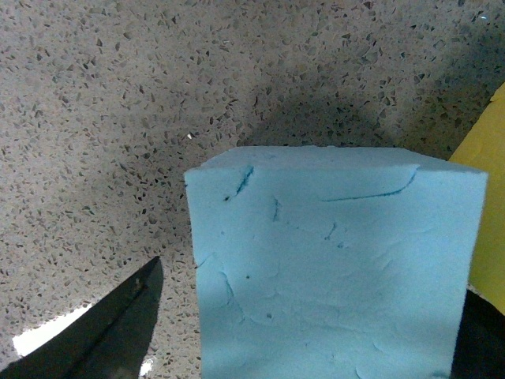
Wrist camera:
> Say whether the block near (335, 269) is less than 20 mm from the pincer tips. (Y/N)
N
